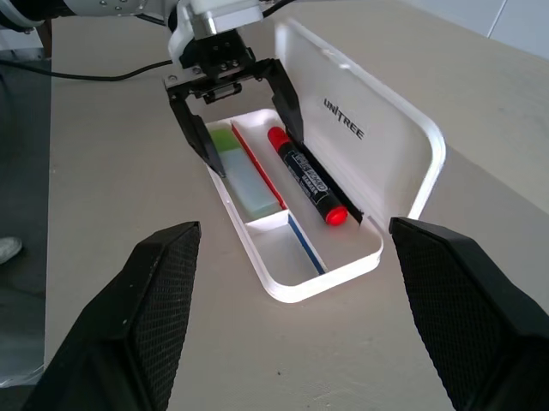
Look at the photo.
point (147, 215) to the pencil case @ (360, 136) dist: 168 millimetres
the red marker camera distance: 274 millimetres
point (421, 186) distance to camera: 195 millimetres
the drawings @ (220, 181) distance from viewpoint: Can't see any drawings
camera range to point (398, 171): 212 millimetres
